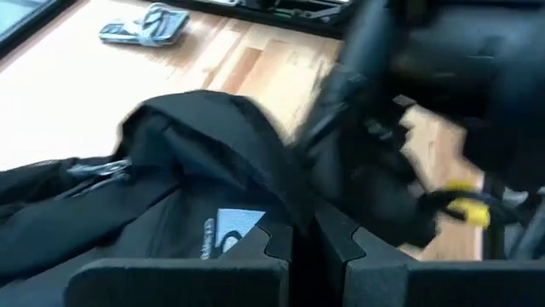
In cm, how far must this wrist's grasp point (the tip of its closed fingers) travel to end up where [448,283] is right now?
7.5

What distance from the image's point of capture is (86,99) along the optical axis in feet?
1.293

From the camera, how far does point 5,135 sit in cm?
36.4

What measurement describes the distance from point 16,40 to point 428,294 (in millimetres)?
667

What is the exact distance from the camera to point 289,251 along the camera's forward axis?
6.1cm

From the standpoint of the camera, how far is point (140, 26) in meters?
0.444

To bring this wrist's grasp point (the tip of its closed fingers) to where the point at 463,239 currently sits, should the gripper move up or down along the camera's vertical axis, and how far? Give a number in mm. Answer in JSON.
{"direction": "down", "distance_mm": 64}

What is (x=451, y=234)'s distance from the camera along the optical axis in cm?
27.7

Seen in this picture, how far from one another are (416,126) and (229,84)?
0.849 feet

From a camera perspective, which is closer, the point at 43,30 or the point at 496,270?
the point at 496,270

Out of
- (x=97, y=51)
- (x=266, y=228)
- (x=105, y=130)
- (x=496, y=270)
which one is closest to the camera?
(x=496, y=270)

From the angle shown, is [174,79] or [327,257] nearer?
[327,257]

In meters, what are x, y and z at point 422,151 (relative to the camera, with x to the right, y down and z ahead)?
(0.177, -0.005, 0.328)

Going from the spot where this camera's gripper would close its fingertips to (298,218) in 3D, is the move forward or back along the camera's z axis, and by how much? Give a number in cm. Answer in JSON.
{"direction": "back", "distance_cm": 2.6}

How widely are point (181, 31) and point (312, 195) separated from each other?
466mm

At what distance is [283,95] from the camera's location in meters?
0.385

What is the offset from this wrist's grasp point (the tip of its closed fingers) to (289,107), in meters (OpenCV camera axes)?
(0.010, -0.085, 0.263)

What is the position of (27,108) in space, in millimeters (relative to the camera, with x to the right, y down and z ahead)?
(-352, -67, 388)

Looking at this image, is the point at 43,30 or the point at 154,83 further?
the point at 43,30

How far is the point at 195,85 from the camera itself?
0.400 metres

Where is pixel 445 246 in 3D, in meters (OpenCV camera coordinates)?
(0.170, 0.089, 0.270)

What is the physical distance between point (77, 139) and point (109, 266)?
40.1cm

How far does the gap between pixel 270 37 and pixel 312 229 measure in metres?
0.430

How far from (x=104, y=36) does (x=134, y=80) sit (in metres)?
0.120

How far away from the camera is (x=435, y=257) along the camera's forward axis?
26.5 centimetres

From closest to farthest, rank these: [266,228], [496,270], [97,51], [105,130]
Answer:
[496,270] → [266,228] → [105,130] → [97,51]

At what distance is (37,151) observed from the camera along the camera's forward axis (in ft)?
1.144
